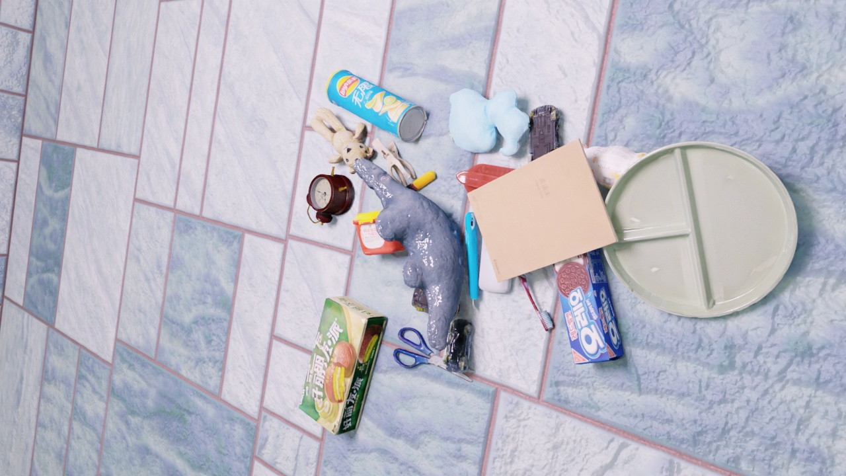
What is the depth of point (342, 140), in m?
1.154
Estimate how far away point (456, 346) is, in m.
1.001
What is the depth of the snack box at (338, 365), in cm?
116.3
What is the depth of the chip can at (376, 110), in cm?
113.3
